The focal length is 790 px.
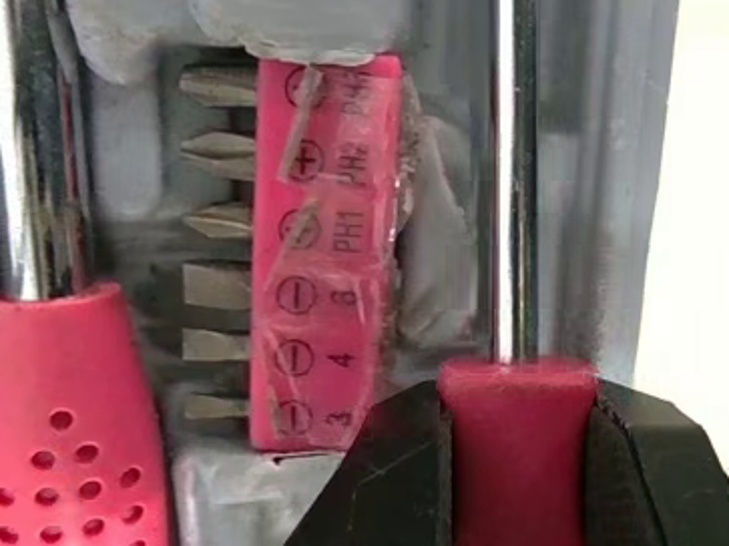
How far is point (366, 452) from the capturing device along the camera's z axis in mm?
80

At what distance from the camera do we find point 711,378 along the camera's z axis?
134 millimetres

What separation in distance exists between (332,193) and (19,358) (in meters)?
0.040

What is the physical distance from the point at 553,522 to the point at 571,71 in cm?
5.7

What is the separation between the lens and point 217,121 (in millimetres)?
93

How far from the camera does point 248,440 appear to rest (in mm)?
101

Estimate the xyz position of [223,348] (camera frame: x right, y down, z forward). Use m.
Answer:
(-0.017, 0.009, 0.098)

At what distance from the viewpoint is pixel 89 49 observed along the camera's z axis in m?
0.088

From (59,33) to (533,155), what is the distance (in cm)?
5.4

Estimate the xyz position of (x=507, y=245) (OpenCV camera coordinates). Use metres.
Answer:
(0.017, -0.003, 0.095)

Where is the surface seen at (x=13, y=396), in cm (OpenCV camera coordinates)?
(-3.9, 1.4, 9.2)

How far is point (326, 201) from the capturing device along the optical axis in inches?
3.65

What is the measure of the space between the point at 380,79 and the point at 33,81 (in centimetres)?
3.7

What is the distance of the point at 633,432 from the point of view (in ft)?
0.246

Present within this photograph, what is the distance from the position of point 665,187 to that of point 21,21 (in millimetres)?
92

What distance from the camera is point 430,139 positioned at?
3.81 inches

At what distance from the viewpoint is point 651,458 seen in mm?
71
